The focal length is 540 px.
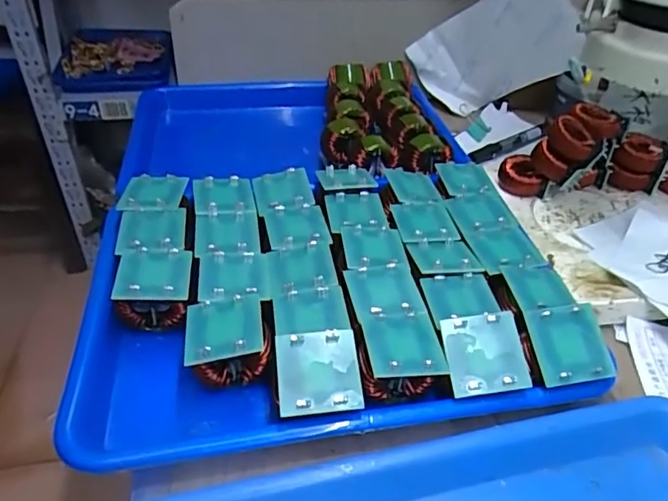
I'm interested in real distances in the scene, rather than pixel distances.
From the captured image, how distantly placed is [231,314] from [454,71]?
0.50 meters

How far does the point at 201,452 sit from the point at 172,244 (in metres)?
0.15

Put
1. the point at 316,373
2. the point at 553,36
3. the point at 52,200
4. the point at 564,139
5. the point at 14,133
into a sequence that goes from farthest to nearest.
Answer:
the point at 52,200
the point at 14,133
the point at 553,36
the point at 564,139
the point at 316,373

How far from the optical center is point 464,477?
293mm

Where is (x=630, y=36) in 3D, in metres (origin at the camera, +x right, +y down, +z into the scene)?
(0.198, -0.143, 0.353)

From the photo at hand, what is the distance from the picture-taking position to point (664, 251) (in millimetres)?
422

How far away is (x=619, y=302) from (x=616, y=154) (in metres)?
0.17

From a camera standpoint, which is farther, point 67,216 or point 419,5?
point 67,216

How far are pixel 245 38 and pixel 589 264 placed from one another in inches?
27.65

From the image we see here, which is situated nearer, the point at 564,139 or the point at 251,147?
the point at 564,139

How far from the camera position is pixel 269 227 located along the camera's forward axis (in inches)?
16.46

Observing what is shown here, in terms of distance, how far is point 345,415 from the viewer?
11.68 inches

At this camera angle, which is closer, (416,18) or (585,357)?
(585,357)

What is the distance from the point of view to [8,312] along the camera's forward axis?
161.0 cm

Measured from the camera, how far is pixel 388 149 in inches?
20.00

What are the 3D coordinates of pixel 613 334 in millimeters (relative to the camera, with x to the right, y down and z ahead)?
(210, 63, 397)

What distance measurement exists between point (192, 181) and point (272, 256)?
10.9 centimetres

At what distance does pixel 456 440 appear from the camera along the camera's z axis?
0.29 metres

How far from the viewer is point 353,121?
1.822ft

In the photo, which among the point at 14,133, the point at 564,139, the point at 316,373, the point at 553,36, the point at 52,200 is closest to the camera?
the point at 316,373

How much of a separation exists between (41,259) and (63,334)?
0.741ft

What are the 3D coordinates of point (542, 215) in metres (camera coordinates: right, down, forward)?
(0.185, -0.031, 0.474)

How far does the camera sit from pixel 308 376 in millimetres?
298
